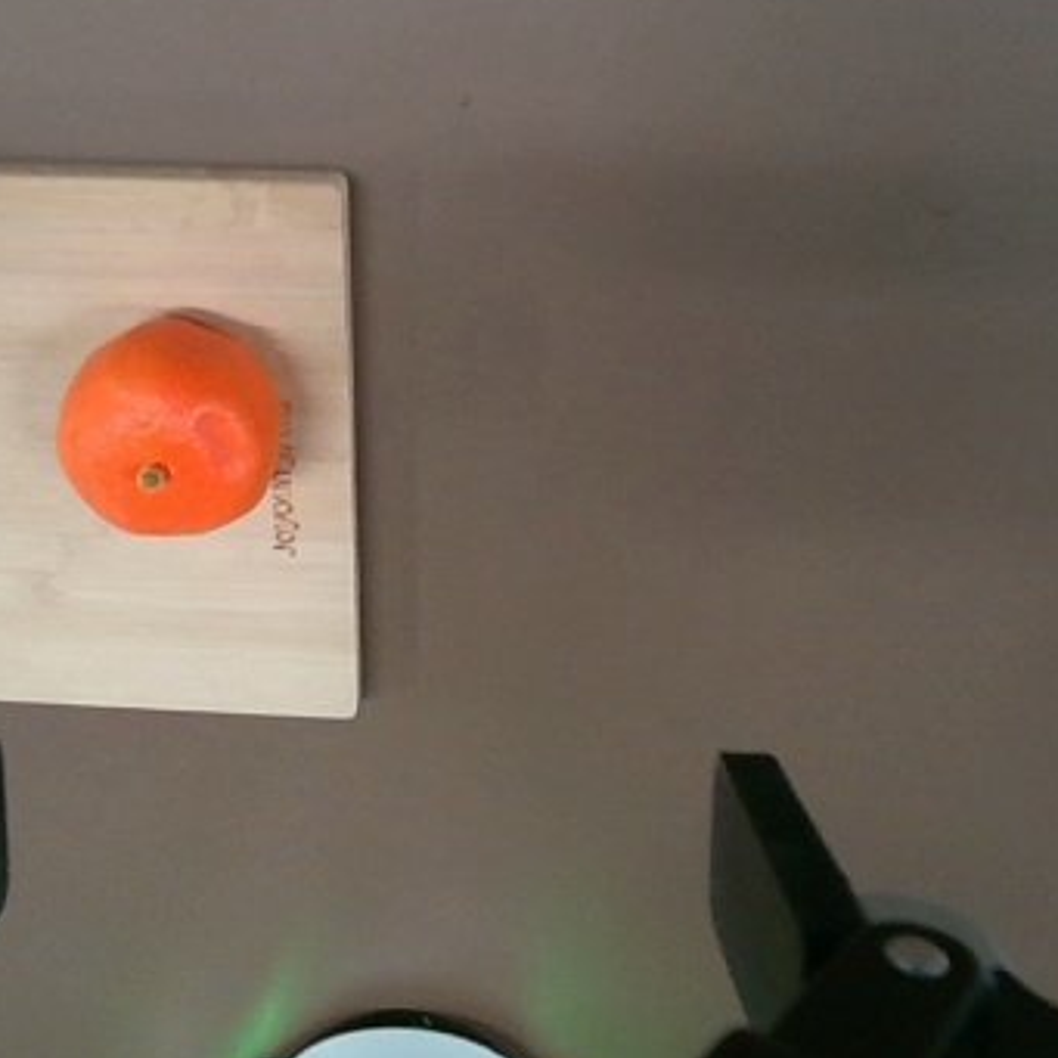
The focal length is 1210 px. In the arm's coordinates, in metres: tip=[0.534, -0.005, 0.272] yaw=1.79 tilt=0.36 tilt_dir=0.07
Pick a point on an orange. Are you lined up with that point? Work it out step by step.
Orange: at (169, 429)
Spot straight below the gripper: (448, 194)
Error right in the picture: about -0.087 m
Error up in the picture: about -0.056 m
Picture right, in the arm's axes = (cos(yaw), sin(yaw)) = (cos(1.79), sin(1.79)) = (-0.217, 0.976)
Picture up, in the arm's axes = (-sin(yaw), cos(yaw)) = (-0.976, -0.217)
Move = error right * picture right + error up * picture up = -0.087 * (-0.217, 0.976) + (-0.056) * (-0.976, -0.217) = (0.074, -0.073) m
New position = tip + move = (0.534, -0.005) + (0.074, -0.073) = (0.608, -0.078) m
Distance to move = sqrt(0.074^2 + (-0.073)^2) = 0.104 m
Lined up (within 0.02 m)? 0.104 >= 0.02, so no
